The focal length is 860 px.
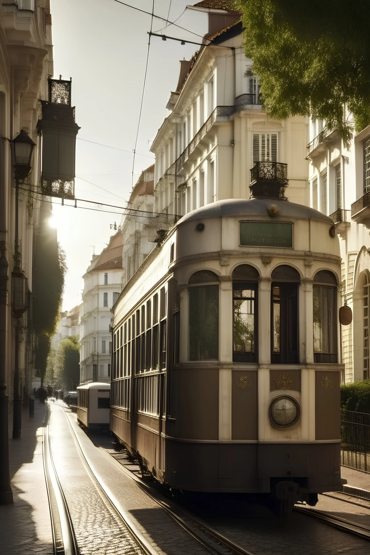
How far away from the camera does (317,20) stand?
1414 centimetres

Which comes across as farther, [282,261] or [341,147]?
[341,147]

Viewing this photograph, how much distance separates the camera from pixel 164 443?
11519mm

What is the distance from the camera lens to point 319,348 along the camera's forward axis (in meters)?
10.6

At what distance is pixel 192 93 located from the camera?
44.1 metres

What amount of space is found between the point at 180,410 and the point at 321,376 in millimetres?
1773

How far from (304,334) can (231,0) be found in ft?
29.8

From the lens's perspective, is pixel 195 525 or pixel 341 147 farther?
pixel 341 147

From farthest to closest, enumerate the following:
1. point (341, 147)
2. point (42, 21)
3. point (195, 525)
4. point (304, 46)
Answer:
point (42, 21) → point (341, 147) → point (304, 46) → point (195, 525)

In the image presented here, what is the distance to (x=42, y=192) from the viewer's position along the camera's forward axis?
2444cm

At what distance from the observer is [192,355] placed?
10.6 meters

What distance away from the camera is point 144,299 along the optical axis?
598 inches

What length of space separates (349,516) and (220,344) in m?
3.35

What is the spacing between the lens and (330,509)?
1252cm

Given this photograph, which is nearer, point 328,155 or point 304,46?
point 304,46

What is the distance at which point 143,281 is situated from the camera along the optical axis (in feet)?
51.3

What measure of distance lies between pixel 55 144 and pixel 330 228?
47.2 ft

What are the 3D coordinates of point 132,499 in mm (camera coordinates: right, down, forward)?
(-812, 3403, 13133)

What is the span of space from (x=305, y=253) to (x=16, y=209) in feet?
47.6

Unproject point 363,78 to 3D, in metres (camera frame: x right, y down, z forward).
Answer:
(3.08, -3.44, 14.83)

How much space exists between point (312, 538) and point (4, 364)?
563 centimetres

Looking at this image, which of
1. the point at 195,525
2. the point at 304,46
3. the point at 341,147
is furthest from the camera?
the point at 341,147

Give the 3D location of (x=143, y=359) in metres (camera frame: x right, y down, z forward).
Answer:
(-0.74, 1.46, 15.29)
